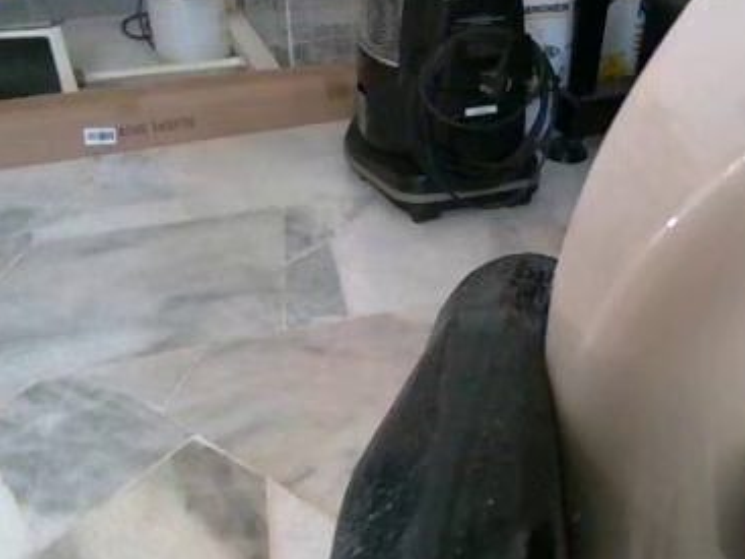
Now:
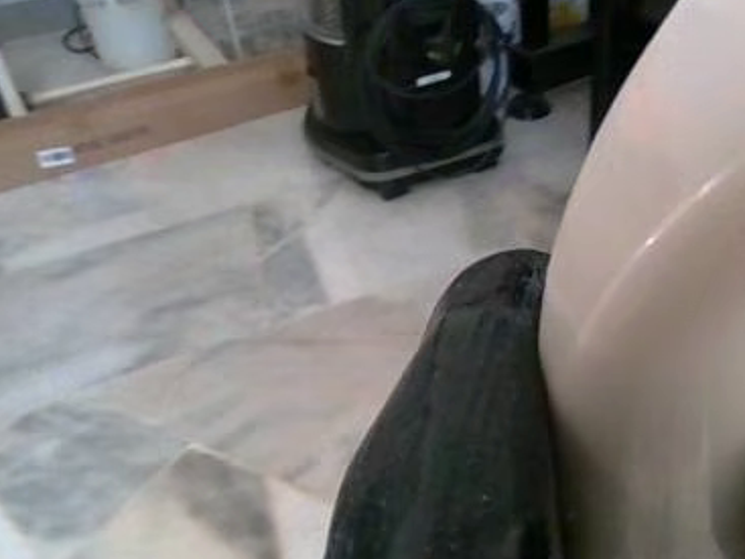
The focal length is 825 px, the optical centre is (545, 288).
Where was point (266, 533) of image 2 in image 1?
[259, 536]
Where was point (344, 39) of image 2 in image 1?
[399, 61]
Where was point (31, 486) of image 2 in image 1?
[31, 457]
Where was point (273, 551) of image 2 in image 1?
[263, 555]
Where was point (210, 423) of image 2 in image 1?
[216, 418]
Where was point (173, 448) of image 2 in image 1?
[176, 437]
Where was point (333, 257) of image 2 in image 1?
[358, 270]
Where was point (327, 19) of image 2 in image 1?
[386, 40]
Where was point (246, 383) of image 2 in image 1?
[257, 382]
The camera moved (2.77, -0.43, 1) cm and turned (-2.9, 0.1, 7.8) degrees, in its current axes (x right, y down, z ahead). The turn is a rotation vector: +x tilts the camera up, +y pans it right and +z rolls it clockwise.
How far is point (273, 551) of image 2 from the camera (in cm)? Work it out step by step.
Match in image 1: (263, 555)
Lens distortion: small
With the camera's turn undone = (263, 555) rotated by (2.9, -0.1, -7.8) degrees = (301, 545)
Disparity in x = 301 - 273 = 28 px
Pixels from centre = 301 - 545 = -244 px
Depth = (focal length * move right - pixels from centre * move ahead) / disparity = (825 * 2.77 - (-244) * 1) / 28 = (2285.25 - (-244)) / 28 = 2529.25 / 28 = 90.3 cm
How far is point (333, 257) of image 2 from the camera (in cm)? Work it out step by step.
Match in image 1: (358, 270)
Lens distortion: small
With the camera's turn undone = (358, 270) rotated by (2.9, -0.1, -7.8) degrees = (353, 254)
Disparity in x = 353 - 333 = 20 px
Pixels from centre = 353 - 545 = -192 px
Depth = (focal length * move right - pixels from centre * move ahead) / disparity = (825 * 2.77 - (-192) * 1) / 20 = (2285.25 - (-192)) / 20 = 2477.25 / 20 = 123.9 cm
